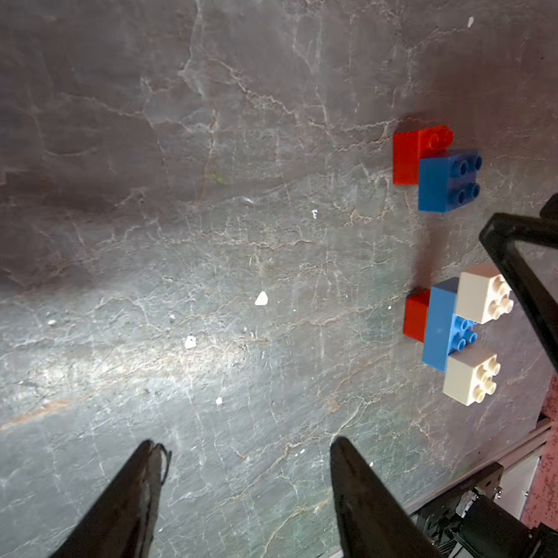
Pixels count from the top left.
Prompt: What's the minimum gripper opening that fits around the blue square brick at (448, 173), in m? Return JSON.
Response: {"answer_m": 0.035}

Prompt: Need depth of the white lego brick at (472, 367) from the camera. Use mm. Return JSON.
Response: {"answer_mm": 228}

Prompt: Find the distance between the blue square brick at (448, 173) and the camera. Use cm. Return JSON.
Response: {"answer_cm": 19.0}

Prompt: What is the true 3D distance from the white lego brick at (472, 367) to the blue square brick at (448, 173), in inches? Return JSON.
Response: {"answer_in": 5.2}

